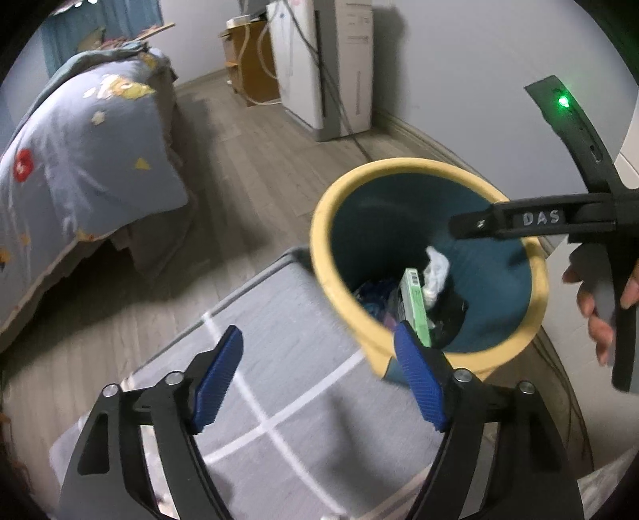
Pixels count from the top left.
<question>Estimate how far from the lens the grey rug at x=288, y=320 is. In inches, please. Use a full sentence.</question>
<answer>Looking through the camera, the grey rug at x=288, y=320 is about 8.2 inches away.</answer>
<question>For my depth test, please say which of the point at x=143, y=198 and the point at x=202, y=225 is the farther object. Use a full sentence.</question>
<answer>Looking at the point at x=143, y=198 and the point at x=202, y=225, the one further back is the point at x=202, y=225.</answer>
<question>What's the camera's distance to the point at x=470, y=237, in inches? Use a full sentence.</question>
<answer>The point at x=470, y=237 appears at a camera distance of 5.9 inches.</answer>
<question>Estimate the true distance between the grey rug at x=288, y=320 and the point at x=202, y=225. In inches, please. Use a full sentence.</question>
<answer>From the grey rug at x=288, y=320 to the point at x=202, y=225 it is 20.5 inches.</answer>
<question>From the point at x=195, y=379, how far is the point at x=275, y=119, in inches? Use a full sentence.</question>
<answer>The real-world distance between the point at x=195, y=379 and the point at x=275, y=119 is approximately 45.2 inches.</answer>
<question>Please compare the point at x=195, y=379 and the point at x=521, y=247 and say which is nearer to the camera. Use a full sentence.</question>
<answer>Depth-wise, of the point at x=195, y=379 and the point at x=521, y=247, the nearer is the point at x=195, y=379.</answer>
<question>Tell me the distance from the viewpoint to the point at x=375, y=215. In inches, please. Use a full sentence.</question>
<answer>Along the camera's viewing axis, the point at x=375, y=215 is 12.4 inches out.</answer>
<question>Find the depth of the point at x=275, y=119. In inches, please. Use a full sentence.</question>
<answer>From where the picture was taken, the point at x=275, y=119 is about 38.1 inches away.</answer>
